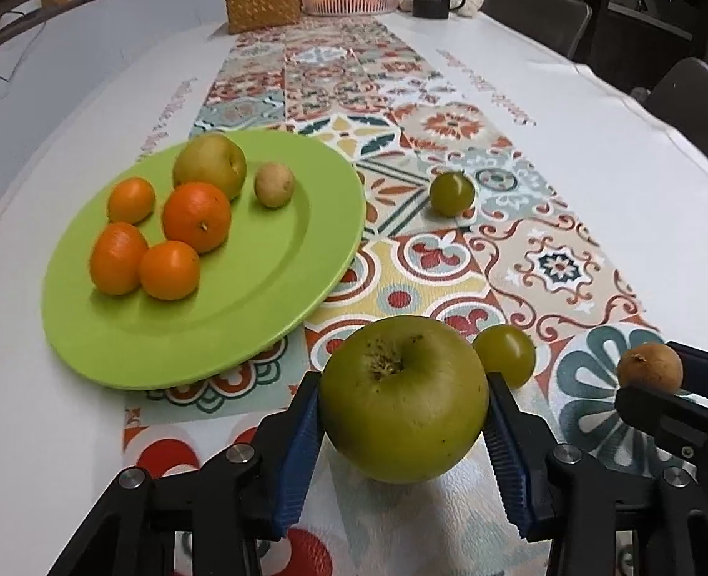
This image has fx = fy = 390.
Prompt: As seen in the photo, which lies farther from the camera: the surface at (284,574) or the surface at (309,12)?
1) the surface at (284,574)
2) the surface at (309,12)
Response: 2) the surface at (309,12)

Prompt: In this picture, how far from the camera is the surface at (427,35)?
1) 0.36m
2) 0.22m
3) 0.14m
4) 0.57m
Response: 4) 0.57m

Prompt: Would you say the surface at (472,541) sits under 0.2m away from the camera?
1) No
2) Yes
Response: 2) Yes

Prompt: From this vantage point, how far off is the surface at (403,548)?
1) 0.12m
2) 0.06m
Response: 1) 0.12m

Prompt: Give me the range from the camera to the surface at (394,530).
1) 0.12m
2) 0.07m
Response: 1) 0.12m

